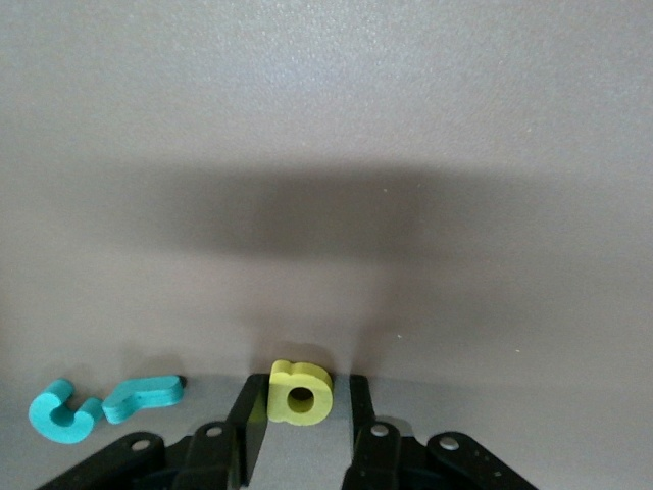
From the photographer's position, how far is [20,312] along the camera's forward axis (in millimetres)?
148

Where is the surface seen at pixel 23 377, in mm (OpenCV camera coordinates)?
(-122, 51, 157)

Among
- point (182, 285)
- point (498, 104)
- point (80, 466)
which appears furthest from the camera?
point (182, 285)

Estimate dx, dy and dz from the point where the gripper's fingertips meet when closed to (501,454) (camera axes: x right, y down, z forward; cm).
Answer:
(8.2, 2.4, 0.0)

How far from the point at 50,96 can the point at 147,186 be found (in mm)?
39

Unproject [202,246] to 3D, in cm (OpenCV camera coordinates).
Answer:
(-4.5, -0.1, 13.8)

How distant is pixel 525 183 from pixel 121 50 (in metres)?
0.134

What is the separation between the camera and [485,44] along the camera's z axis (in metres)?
0.117

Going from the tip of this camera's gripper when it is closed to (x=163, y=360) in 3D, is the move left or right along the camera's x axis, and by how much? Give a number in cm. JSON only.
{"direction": "left", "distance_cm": 5.4}

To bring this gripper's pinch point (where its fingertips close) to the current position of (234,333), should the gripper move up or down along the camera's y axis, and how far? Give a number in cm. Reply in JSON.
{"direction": "up", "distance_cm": 3.1}

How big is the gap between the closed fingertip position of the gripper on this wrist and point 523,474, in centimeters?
10.0

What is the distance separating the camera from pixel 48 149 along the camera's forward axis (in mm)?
129

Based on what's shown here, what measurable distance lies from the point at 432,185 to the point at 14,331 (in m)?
0.165

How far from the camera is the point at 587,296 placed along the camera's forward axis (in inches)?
5.58

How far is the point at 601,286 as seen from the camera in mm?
140

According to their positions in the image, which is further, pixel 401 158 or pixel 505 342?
pixel 505 342

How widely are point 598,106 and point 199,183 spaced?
12.9 centimetres

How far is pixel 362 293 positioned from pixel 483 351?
2.05 inches

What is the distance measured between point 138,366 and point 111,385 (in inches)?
0.60

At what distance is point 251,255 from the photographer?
13.9cm

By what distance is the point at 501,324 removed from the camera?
14.6 centimetres

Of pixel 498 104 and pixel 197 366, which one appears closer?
pixel 498 104

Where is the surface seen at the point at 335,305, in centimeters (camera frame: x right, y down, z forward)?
(0.2, 2.0, 14.4)

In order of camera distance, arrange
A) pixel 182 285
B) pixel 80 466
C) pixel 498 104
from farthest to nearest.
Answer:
pixel 182 285
pixel 498 104
pixel 80 466

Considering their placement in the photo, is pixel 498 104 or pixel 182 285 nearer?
pixel 498 104

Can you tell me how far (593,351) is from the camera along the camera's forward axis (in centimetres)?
14.9

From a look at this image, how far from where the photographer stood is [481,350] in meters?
0.149
